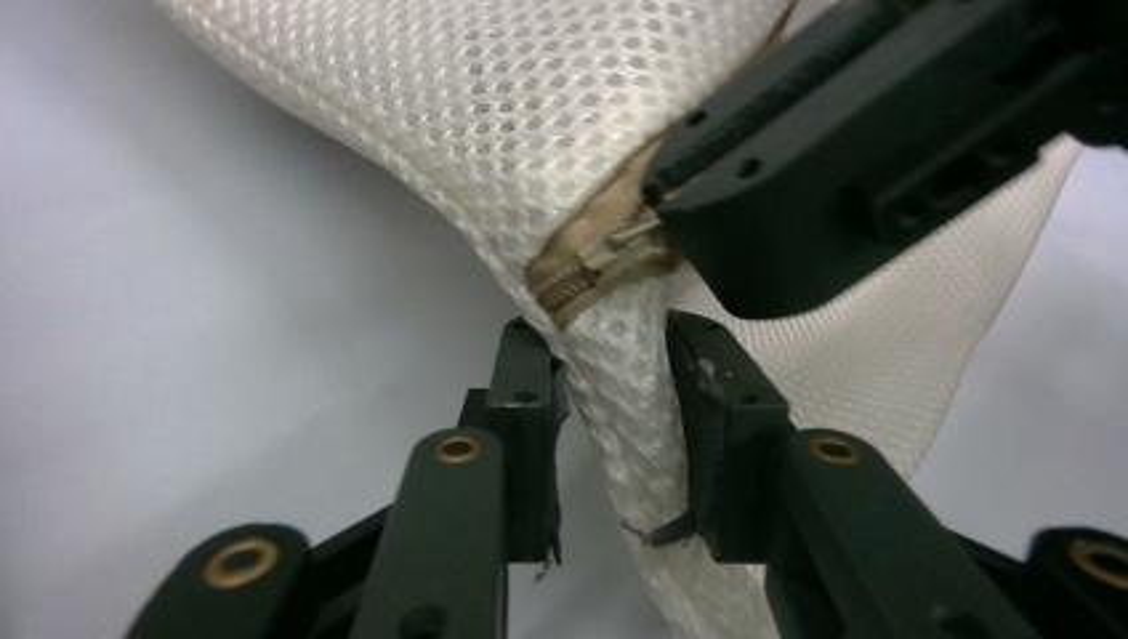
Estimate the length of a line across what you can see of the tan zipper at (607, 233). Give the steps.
True span ~ 1.2 cm
Edges: (586, 211), (647, 275)
Apparent span = sqrt((647 - 586)**2 + (275 - 211)**2) = 88 px
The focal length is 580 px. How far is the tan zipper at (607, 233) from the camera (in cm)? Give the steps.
Distance from the camera = focal length * true span / apparent span = 580 * 1.2 / 88 = 7.9 cm
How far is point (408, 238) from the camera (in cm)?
17.2
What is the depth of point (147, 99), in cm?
17.6
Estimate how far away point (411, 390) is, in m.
0.141
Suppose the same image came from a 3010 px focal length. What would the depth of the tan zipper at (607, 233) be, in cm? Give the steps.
Distance from the camera = focal length * true span / apparent span = 3010 * 1.2 / 88 = 41.0 cm
